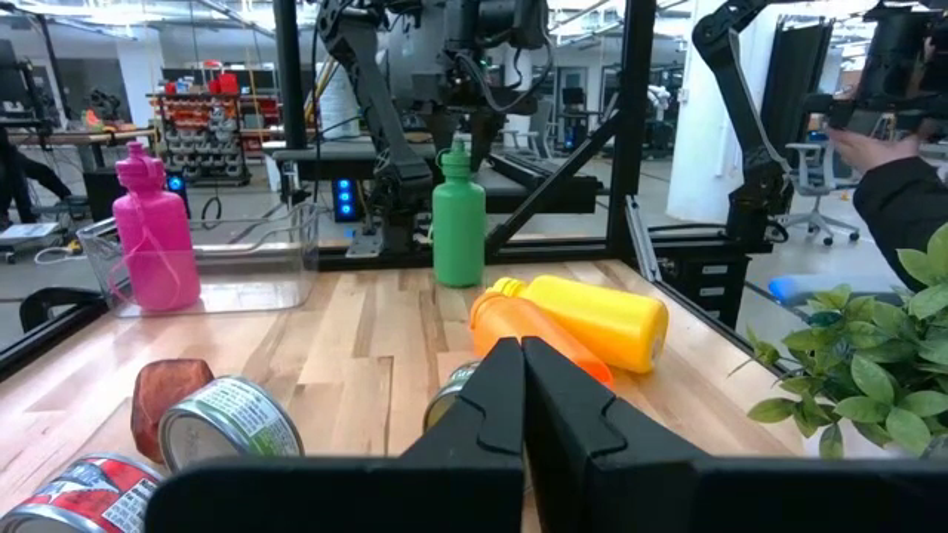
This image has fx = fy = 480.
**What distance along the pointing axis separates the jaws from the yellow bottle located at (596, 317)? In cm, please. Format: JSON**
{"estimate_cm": 31.5}

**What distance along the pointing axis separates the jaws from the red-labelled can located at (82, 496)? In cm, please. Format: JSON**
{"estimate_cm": 6.3}

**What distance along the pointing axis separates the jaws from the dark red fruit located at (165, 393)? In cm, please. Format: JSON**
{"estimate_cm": 18.8}

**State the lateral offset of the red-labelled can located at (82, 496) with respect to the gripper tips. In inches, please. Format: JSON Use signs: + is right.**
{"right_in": -7.2}

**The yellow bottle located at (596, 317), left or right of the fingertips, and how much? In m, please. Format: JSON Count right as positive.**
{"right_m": 0.100}

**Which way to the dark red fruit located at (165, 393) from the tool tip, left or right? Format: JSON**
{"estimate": "left"}

